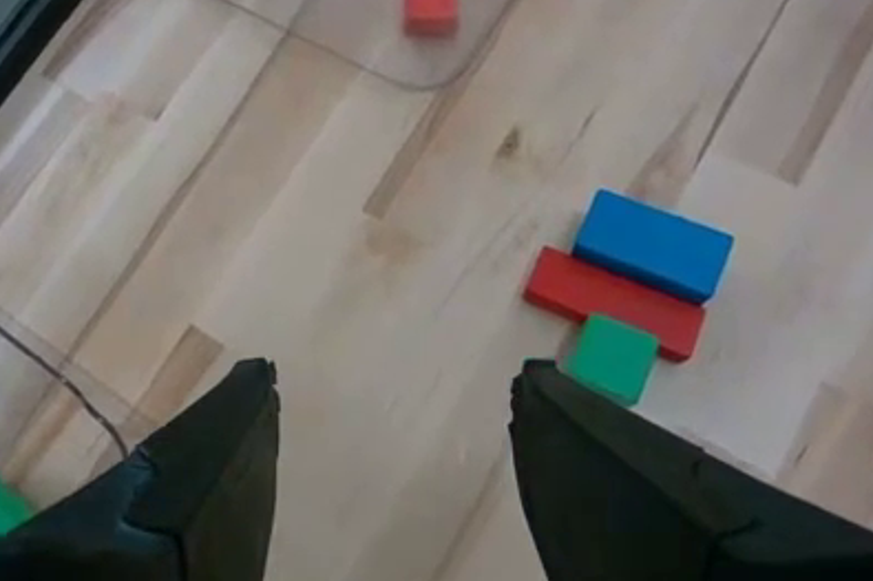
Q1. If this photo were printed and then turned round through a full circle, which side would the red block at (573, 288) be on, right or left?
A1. Right

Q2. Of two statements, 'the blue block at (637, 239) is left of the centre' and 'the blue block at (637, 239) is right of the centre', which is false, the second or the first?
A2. The first

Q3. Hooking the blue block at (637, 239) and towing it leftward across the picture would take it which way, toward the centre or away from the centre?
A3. Toward the centre

